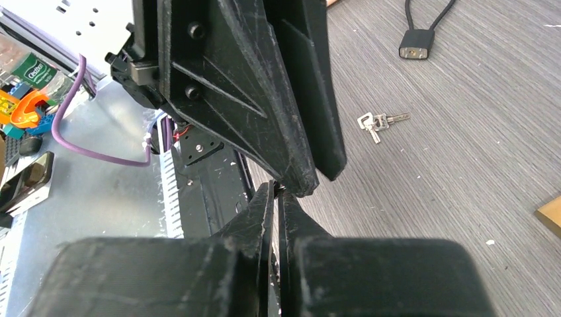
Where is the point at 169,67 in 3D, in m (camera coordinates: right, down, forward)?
(-0.048, -0.039, 0.121)

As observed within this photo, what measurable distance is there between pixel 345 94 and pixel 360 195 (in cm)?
13.7

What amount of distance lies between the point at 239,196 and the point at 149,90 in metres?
0.176

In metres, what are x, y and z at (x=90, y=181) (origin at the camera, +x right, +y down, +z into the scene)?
(-0.351, 0.041, 0.519)

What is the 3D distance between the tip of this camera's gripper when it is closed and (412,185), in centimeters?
19.1

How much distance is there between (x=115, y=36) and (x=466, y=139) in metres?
0.403

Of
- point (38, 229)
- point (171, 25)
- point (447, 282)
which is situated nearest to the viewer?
point (447, 282)

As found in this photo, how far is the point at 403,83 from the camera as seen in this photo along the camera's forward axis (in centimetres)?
33.9

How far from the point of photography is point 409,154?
11.85 inches

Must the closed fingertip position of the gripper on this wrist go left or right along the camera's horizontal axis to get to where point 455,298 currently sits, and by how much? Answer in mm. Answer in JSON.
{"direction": "right", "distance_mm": 22}

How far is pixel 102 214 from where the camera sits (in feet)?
1.526

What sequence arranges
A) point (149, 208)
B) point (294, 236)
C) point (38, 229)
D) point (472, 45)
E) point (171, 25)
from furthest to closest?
point (38, 229) → point (149, 208) → point (472, 45) → point (171, 25) → point (294, 236)

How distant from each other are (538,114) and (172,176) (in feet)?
1.459

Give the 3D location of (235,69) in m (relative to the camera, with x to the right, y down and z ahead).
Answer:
(-0.019, -0.036, 0.115)

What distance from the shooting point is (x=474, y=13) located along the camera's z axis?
1.111 feet

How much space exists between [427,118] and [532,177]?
0.105 m

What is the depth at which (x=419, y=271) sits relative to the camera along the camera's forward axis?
0.105 feet

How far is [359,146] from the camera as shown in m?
0.328

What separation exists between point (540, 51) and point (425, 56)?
105 mm

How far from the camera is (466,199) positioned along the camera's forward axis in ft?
0.856

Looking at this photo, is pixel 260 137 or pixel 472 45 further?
pixel 472 45

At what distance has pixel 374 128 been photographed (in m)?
0.327

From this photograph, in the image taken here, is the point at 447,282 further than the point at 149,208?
No

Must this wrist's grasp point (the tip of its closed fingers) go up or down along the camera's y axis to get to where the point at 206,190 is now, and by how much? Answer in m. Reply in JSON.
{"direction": "down", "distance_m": 0.026}

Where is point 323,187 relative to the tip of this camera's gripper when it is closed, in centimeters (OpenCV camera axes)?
(5.0, 1.5, 17.6)

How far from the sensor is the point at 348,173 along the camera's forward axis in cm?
32.0

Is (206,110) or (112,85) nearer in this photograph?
(206,110)
